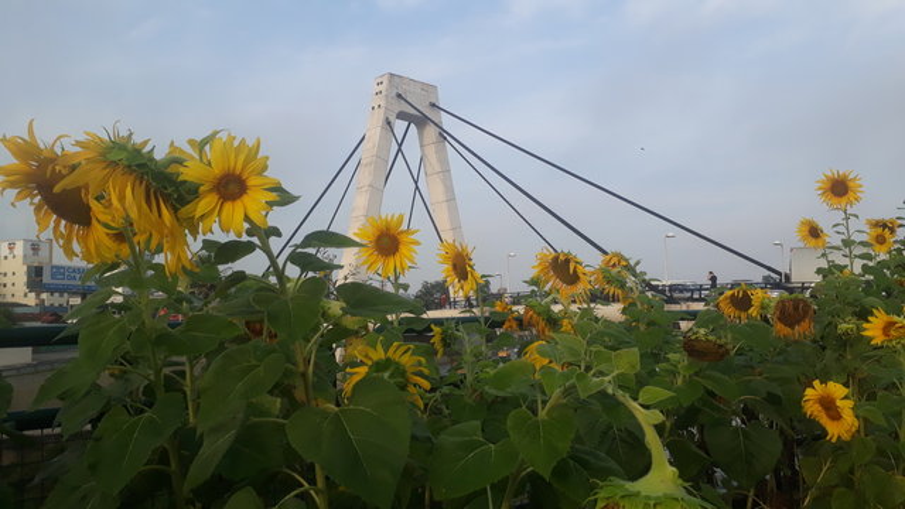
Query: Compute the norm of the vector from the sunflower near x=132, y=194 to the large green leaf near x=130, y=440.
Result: 0.36 m
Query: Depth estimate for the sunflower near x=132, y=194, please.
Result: 1.30 m
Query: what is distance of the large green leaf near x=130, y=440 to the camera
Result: 1.41 m
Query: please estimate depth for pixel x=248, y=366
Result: 1.34 m
